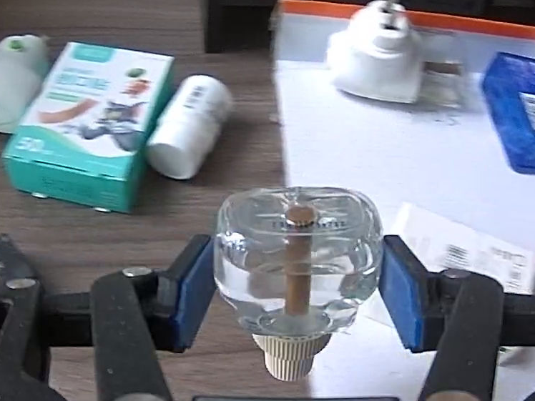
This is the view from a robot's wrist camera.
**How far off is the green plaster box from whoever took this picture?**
255 mm.

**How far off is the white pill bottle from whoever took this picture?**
273 mm.

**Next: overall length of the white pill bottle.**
61 mm.

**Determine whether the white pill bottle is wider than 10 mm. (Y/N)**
Y.

